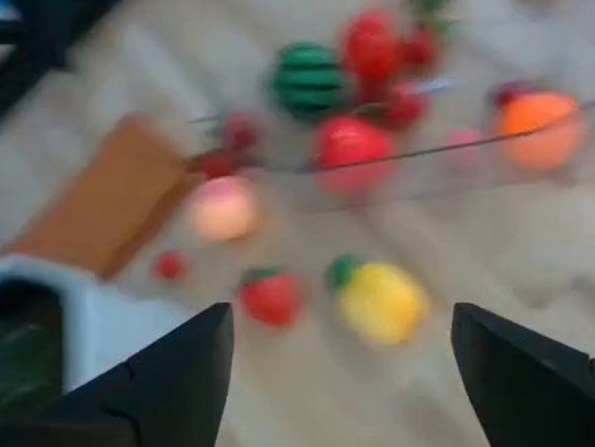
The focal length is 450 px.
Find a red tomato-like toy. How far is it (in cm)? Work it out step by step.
Pixel: (270, 290)
Edge pixels: (270, 268), (270, 325)
Apparent size = 325 − 268 = 57 px
Physical size ≈ 4.1 cm
Distance = focal length × physical size ÷ apparent size = 450 × 4.1 ÷ 57 = 32.4 cm
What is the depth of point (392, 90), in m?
0.351
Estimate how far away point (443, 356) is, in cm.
30.9
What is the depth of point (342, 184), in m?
0.326
